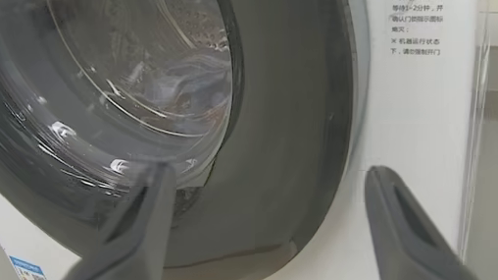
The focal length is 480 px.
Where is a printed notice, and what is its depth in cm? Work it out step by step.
Location: (418, 3)
Endpoints: (387, 17), (443, 17)
Apparent span = 443 - 387 = 56 px
True span: about 3.1 cm
Depth = focal length * true span / apparent span = 480 * 3.1 / 56 = 26.6 cm
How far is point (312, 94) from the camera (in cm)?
27.7
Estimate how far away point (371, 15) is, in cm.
28.8
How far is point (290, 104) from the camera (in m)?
0.29
